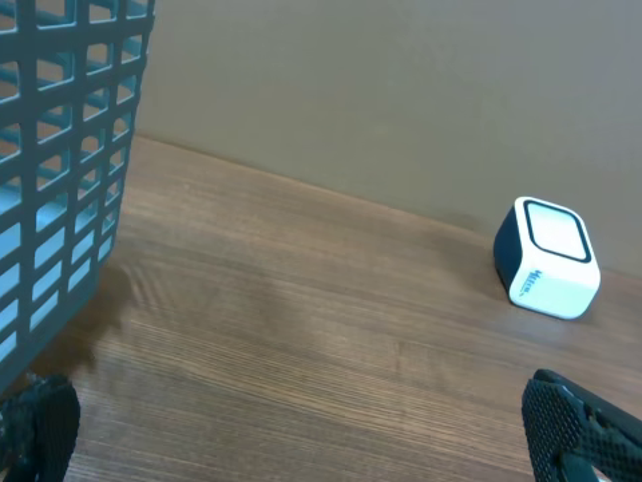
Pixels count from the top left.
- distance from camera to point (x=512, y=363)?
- 402 millimeters.
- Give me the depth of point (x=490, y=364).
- 391 millimeters.
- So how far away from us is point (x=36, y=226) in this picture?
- 207 millimeters.
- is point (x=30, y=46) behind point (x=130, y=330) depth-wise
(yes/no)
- No.
